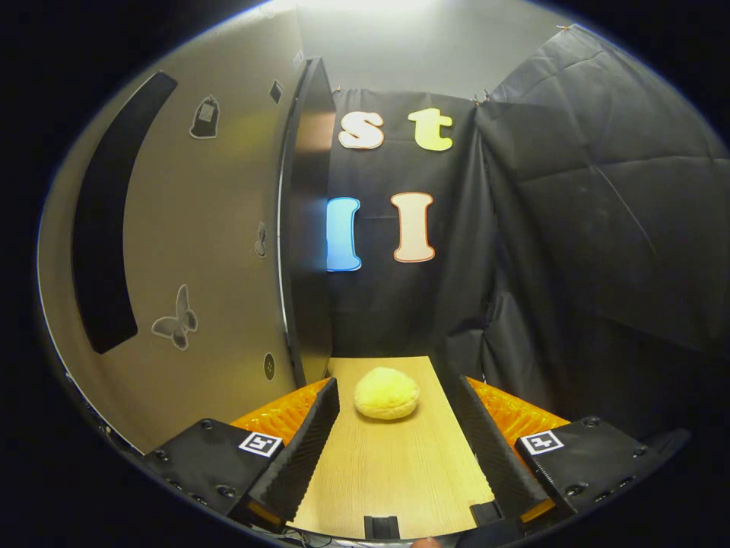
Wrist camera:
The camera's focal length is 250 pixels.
<question>Tell me which of the surface at (233, 151) and the surface at (433, 153) is more distant from the lens.</question>
<answer>The surface at (433, 153).</answer>
<question>Tell me which of the surface at (333, 441) and the surface at (439, 293) is more distant from the lens.</question>
<answer>The surface at (439, 293).</answer>
<question>Tell me which of the surface at (552, 364) and the surface at (420, 179) is more distant from the lens.</question>
<answer>The surface at (420, 179).</answer>
<question>i need the depth for the surface at (447, 135)</question>
<answer>34.9 inches.</answer>
<question>how far away is the surface at (447, 135) from the surface at (552, 364)</question>
<answer>43.9 inches.</answer>
<question>Calculate the distance from the surface at (233, 151) to the surface at (420, 179).</question>
<answer>33.4 inches.</answer>
<question>Distance from the surface at (333, 441) to the surface at (433, 153)?</question>
<answer>47.2 inches.</answer>
